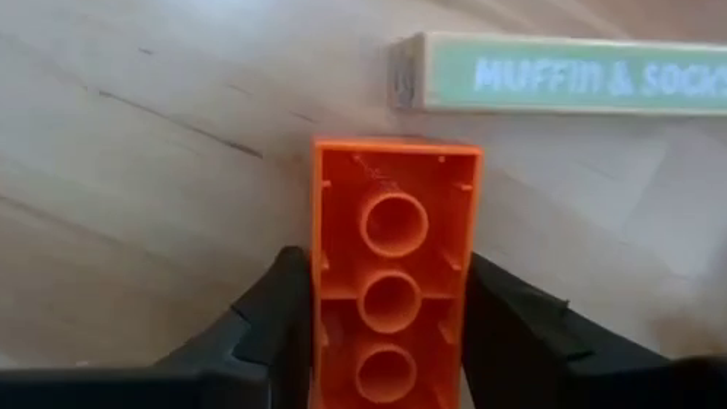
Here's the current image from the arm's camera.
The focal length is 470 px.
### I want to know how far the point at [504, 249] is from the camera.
Approx. 12 centimeters.

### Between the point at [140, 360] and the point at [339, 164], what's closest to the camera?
The point at [339, 164].

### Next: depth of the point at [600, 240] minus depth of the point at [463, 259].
Approx. 3 centimeters.

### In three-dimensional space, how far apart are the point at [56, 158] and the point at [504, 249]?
Approx. 11 centimeters.

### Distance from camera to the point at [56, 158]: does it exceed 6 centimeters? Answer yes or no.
Yes.

